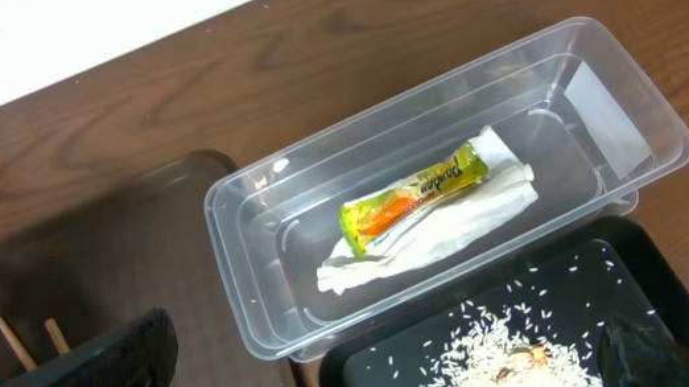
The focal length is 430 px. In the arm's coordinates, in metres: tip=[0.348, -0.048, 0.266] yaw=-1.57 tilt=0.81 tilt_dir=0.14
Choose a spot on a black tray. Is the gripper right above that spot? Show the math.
Black tray: at (627, 288)
Going straight down, the gripper lands at: (431, 357)
Gap right in the image ≈ 0.160 m
Gap up in the image ≈ 0.052 m
Image right, in the arm's axes = (cos(yaw), sin(yaw)) = (cos(-1.57), sin(-1.57)) = (0.001, -1.000)
Image up, in the arm's axes = (-sin(yaw), cos(yaw)) = (1.000, 0.001)
Move = gap right × image right + gap up × image up = 0.160 × (0.001, -1.000) + 0.052 × (1.000, 0.001) = (0.052, -0.160) m
New position = tip + move = (0.348, -0.048) + (0.052, -0.160) = (0.400, -0.208) m
Length of the move = √(0.052² + (-0.160)²) = 0.168 m
Lined up (within 0.02 m)? 0.168 ≥ 0.02, so no
